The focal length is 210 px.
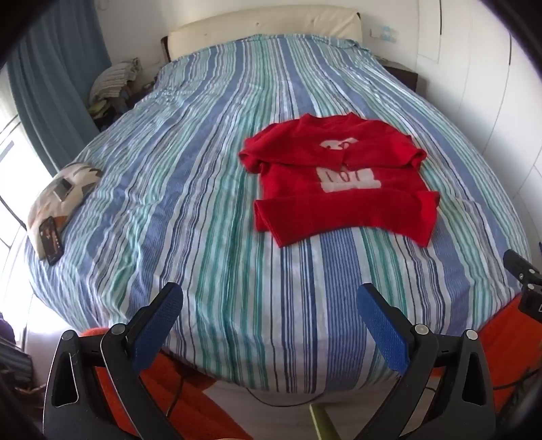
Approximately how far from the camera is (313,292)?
268mm

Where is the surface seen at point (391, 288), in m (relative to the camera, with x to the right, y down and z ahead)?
(0.175, 0.091, 0.249)

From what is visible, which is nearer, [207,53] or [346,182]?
[346,182]

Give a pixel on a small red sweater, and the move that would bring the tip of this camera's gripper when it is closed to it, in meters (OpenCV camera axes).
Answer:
(342,184), offset (0.139, -0.110, 0.236)

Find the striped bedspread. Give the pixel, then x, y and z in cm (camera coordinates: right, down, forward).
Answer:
(209, 162), at (-13.6, -14.6, 46.5)

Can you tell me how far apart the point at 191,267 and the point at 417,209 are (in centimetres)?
39.8

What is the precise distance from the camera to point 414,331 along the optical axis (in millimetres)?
61

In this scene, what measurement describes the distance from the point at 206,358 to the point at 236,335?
2.69 inches

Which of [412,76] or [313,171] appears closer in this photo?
[313,171]

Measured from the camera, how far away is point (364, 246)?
290 mm

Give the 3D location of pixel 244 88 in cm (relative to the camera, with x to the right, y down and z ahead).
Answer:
(-11.0, -64.1, 82.7)

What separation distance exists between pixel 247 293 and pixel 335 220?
6.86 inches

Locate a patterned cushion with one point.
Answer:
(79, 195)

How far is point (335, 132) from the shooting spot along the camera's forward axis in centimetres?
46.0

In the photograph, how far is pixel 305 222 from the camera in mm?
321

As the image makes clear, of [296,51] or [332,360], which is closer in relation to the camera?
[332,360]

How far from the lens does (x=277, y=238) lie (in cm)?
30.9

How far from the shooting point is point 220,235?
13.42 inches

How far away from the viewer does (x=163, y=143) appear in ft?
1.883

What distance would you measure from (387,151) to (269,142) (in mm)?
270

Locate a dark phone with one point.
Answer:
(50, 240)
